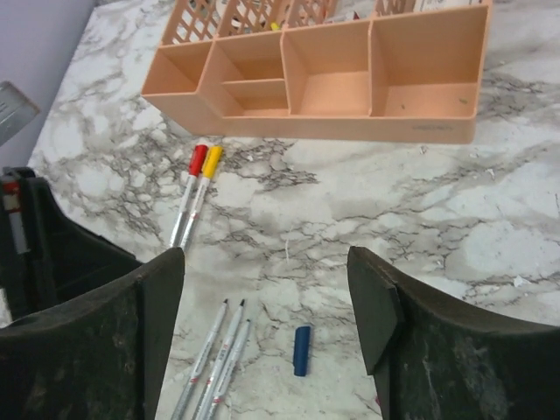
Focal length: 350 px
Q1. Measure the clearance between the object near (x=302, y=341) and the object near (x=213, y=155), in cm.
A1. 15.5

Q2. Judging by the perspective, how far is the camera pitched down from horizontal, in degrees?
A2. 59

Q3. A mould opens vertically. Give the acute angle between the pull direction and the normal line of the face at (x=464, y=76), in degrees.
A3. 89

